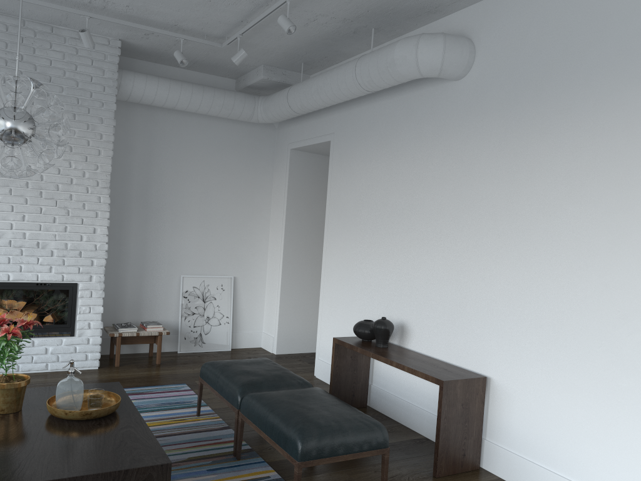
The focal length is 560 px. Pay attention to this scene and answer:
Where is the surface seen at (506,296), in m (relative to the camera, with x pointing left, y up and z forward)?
(-1.21, -0.37, 3.63)

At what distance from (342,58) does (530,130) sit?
2.53m

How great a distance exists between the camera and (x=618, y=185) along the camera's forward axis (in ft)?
9.85

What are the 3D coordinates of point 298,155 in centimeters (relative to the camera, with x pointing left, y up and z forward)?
(26, 101, 662)

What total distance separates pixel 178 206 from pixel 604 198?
4.57 meters

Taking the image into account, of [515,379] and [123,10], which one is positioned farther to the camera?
[123,10]

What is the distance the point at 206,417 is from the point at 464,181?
8.65ft

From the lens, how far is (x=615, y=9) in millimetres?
3072

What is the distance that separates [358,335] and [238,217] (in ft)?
8.94

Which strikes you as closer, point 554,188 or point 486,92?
point 554,188

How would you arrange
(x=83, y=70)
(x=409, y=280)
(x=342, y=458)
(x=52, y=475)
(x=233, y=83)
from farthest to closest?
(x=233, y=83), (x=83, y=70), (x=409, y=280), (x=342, y=458), (x=52, y=475)

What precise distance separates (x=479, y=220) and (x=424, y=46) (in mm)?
1294

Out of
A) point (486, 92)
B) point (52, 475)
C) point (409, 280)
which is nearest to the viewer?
point (52, 475)

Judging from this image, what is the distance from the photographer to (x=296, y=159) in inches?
260

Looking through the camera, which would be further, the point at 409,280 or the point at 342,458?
the point at 409,280

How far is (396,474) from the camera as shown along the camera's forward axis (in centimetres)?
352

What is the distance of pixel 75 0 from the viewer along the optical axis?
4.50 m

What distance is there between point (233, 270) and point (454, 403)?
12.3ft

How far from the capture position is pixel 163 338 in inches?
249

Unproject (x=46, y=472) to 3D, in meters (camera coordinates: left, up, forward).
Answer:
(1.16, -0.98, 2.35)

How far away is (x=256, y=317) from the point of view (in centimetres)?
688

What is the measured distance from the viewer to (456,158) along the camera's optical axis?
4106mm

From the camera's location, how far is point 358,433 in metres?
3.04
